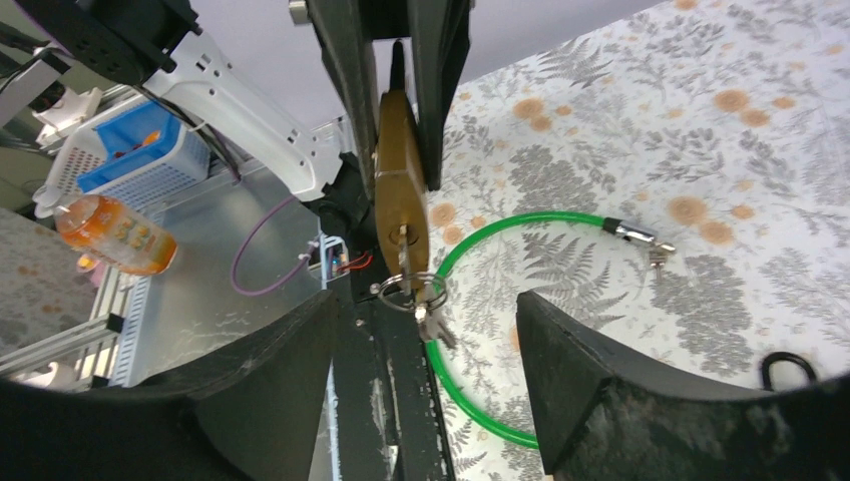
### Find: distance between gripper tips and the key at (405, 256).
1.8 cm

